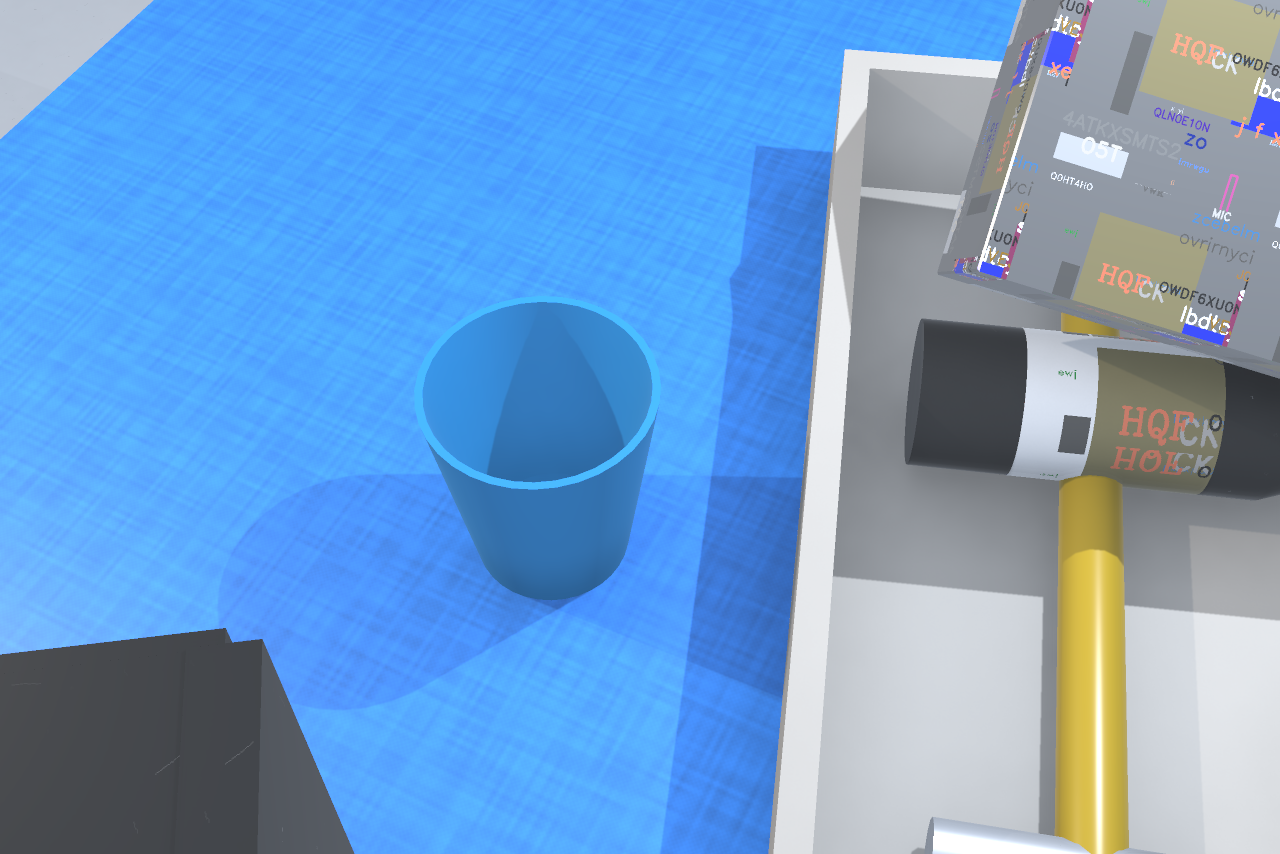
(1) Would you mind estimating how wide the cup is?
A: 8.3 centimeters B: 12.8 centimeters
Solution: A
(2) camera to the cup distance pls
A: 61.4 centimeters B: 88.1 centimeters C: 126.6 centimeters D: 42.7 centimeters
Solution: A
